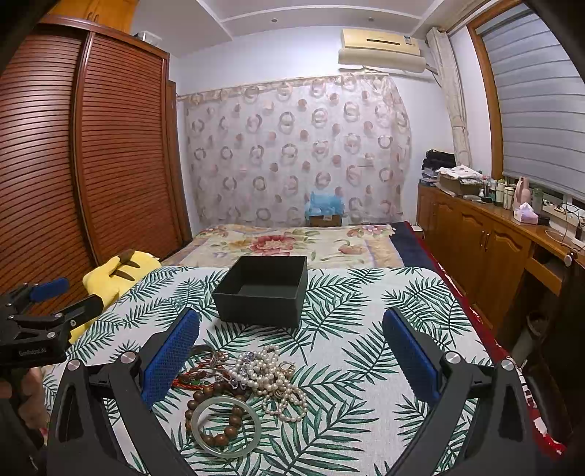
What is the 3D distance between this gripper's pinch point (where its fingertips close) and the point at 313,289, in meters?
0.281

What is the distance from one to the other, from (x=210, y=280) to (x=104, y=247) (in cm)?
76.0

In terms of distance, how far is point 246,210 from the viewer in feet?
7.553

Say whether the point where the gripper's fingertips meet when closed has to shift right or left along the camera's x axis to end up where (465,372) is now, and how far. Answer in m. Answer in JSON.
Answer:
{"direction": "right", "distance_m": 0.058}

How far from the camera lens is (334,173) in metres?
2.088

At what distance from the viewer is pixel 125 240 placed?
3.031 ft

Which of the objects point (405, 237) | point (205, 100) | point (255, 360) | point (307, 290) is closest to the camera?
point (255, 360)

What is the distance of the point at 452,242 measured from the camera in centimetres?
142.0

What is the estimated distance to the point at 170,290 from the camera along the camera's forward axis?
1.398ft

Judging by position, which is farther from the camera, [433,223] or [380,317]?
[433,223]

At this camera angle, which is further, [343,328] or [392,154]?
[392,154]

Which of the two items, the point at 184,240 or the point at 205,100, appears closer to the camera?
the point at 184,240

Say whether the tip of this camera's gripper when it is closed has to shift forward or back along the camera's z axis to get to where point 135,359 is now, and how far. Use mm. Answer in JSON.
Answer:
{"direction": "back", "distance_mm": 68}

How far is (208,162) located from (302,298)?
2.216m

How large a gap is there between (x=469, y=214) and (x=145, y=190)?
2.057m

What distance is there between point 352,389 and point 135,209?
125.3 centimetres

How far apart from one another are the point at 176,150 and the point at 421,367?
2.506m

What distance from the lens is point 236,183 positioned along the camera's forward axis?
86.73 inches

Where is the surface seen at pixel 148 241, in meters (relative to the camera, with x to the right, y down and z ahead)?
(-0.823, -0.031, 1.108)

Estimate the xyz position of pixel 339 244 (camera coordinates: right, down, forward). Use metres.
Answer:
(0.273, -0.014, 1.291)

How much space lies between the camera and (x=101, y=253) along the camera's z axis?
2.476 feet

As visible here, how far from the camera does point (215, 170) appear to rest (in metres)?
2.165

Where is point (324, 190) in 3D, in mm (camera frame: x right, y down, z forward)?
(323, -561, 2163)

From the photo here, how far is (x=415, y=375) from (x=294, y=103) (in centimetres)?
228.6

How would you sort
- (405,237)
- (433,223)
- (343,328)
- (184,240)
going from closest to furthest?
(343,328) < (405,237) < (184,240) < (433,223)

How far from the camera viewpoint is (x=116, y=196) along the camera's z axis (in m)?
0.844

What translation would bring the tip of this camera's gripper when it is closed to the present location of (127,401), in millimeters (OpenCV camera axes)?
(-50, 9, -88)
